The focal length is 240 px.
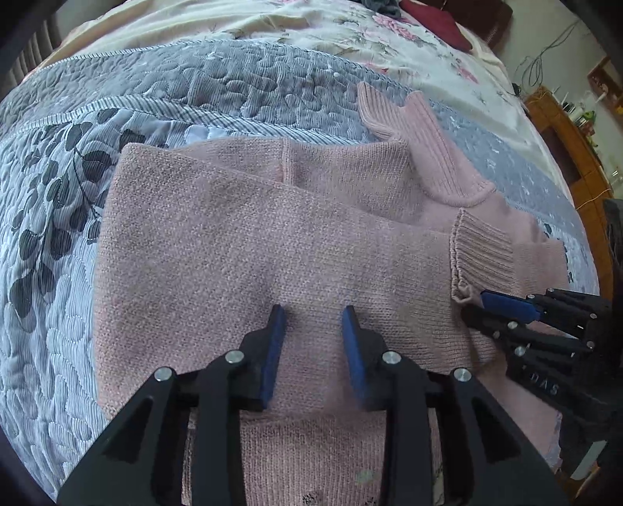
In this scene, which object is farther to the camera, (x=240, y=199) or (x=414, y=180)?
(x=414, y=180)

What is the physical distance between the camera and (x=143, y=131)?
0.412 ft

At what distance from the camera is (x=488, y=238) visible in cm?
17.6

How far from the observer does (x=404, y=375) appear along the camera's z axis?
69mm

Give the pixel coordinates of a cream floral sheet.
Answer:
[311, 23]

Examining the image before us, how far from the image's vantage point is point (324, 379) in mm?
111

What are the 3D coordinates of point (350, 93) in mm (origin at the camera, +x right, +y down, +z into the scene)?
(43, -185, 224)

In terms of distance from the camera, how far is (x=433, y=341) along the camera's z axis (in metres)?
0.138

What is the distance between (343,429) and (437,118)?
380 millimetres

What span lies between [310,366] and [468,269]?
14.4 centimetres

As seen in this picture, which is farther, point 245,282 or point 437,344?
point 437,344

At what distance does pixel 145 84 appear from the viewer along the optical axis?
12.4 centimetres

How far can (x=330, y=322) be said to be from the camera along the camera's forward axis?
0.122 m

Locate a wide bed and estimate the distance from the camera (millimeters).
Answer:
(233, 78), 162 millimeters

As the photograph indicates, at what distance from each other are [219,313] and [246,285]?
20mm

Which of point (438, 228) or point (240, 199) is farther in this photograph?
point (438, 228)

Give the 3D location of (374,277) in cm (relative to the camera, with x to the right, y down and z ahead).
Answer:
(3.6, 1.3, 13.7)

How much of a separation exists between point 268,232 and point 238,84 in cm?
15.0

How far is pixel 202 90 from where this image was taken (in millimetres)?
148
